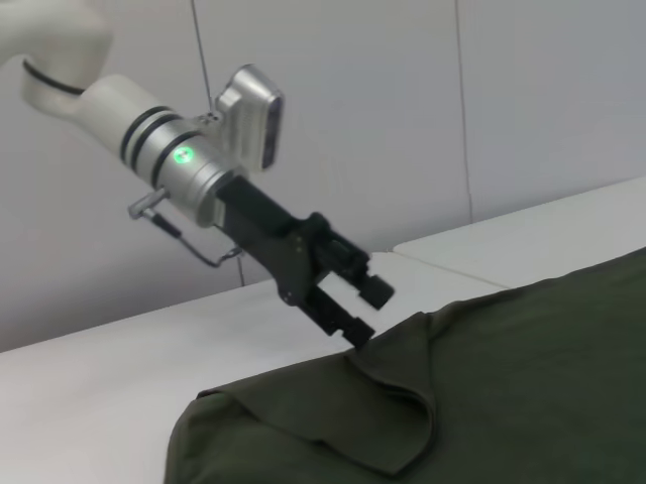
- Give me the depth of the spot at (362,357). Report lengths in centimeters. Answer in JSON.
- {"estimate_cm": 53.3}
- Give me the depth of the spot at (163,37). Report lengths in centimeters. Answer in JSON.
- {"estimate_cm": 79.2}
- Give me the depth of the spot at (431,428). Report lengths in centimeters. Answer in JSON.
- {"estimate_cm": 41.7}
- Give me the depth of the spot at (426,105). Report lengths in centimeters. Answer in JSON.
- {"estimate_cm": 94.7}
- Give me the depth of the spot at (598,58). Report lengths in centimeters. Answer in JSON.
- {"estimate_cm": 103.6}
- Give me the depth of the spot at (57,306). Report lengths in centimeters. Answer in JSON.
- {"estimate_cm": 80.7}
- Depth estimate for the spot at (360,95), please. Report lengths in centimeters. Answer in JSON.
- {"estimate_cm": 90.5}
